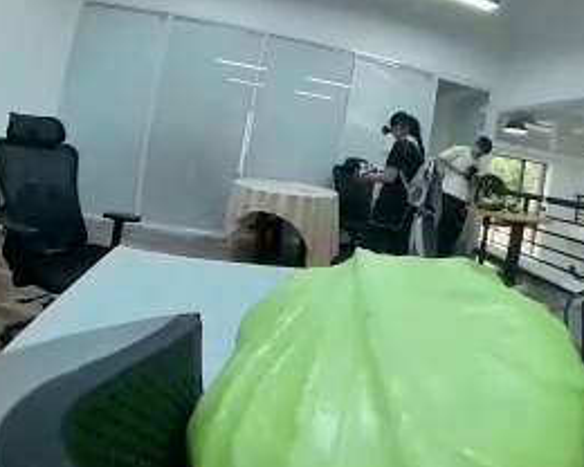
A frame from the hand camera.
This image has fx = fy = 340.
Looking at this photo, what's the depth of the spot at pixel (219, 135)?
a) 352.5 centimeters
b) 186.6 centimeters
a) 352.5 centimeters
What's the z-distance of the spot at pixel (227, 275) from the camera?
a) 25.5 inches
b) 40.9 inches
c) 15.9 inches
b) 40.9 inches
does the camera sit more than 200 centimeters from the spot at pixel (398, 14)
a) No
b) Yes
b) Yes
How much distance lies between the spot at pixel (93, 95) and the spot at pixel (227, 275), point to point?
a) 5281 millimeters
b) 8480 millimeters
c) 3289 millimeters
c) 3289 millimeters
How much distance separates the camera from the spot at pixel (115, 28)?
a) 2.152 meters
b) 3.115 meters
b) 3.115 meters
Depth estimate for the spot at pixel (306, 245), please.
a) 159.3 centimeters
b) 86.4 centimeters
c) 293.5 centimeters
c) 293.5 centimeters
